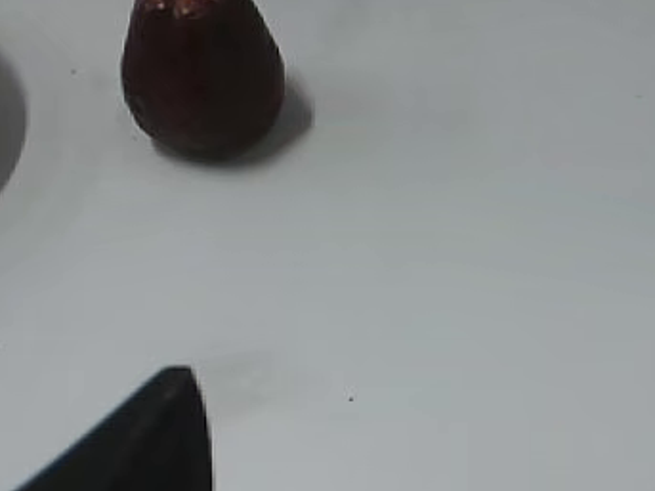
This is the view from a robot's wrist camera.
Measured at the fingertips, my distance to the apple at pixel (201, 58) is 13.1 inches.
